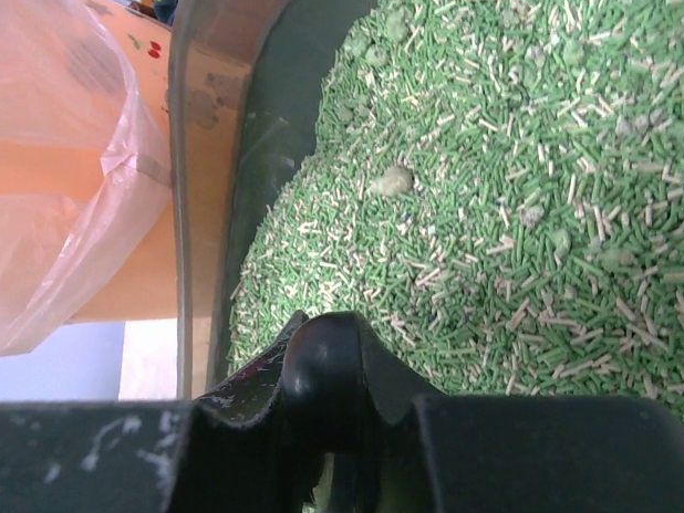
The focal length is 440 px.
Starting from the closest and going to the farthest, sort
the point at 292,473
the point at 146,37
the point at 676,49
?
1. the point at 292,473
2. the point at 676,49
3. the point at 146,37

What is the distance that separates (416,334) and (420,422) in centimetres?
13.6

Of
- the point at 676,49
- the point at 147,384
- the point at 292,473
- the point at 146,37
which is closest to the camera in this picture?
the point at 292,473

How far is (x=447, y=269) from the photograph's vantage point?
16.9 cm

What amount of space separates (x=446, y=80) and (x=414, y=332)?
11.4cm

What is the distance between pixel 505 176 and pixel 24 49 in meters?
0.192

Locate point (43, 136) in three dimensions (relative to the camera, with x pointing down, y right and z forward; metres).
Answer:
(-0.048, -0.120, 0.174)

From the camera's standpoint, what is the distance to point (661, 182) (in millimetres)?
129

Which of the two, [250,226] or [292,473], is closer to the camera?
[292,473]

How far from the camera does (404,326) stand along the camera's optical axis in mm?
174

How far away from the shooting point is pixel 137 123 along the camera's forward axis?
7.62 inches

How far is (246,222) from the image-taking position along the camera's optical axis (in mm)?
258

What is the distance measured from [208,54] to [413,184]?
0.116m

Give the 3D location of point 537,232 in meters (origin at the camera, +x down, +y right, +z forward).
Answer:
(-0.008, 0.067, 0.149)

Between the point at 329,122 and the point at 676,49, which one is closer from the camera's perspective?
the point at 676,49

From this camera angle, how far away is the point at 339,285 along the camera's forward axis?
19.7 cm

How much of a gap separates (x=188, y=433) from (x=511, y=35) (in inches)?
7.26

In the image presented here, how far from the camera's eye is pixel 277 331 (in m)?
0.233

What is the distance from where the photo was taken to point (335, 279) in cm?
20.0

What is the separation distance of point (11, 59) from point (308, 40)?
13.4 cm

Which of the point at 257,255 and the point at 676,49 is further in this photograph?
the point at 257,255

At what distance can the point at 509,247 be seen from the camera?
0.153 metres

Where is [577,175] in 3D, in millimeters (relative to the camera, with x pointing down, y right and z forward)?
(-28, 80, 147)
